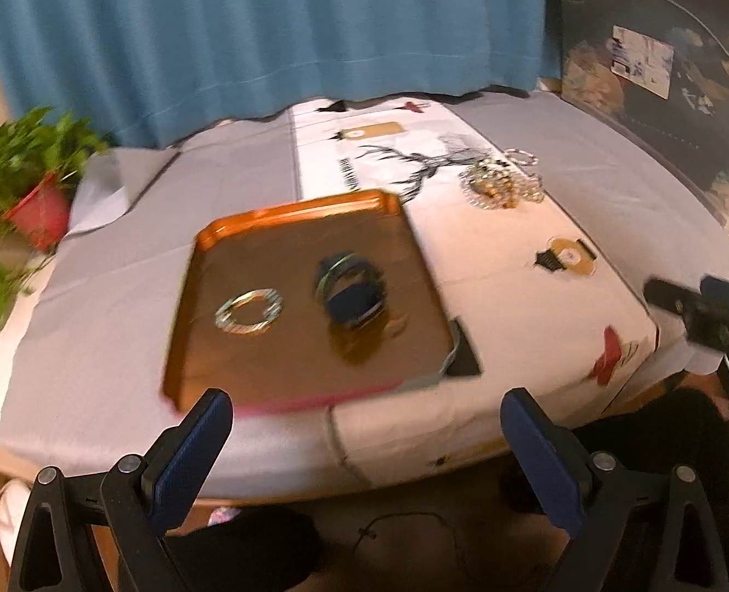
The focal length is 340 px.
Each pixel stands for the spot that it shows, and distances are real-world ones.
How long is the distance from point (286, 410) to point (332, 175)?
0.340m

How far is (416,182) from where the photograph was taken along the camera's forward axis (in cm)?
42.6

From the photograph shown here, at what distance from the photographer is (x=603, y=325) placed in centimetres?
25.7

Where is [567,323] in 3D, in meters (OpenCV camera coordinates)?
(0.183, 0.025, 0.264)

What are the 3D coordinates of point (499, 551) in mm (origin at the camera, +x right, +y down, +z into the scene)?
(281, 535, 514)

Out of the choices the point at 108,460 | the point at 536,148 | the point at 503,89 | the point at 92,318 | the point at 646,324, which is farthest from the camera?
the point at 503,89

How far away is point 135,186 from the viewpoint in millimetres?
503

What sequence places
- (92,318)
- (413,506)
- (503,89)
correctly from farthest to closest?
(503,89) > (413,506) > (92,318)

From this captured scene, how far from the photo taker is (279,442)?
0.759 feet

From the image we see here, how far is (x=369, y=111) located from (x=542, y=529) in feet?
3.173

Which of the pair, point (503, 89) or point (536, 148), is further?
point (503, 89)

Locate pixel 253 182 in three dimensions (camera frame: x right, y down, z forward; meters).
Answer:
(-0.172, -0.176, 0.482)

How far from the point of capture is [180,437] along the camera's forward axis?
7.8 centimetres

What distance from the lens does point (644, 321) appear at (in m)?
0.250

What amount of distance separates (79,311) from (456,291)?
488 mm

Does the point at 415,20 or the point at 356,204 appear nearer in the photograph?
the point at 356,204

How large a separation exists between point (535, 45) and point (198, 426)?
85.1 centimetres

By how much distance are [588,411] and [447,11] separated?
0.699 metres

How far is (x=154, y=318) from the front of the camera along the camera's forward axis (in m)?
0.324

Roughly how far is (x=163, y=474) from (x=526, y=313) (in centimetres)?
29.0

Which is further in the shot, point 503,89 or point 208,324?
point 503,89

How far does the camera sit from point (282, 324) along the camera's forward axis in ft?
0.985

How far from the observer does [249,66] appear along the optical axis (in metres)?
0.532
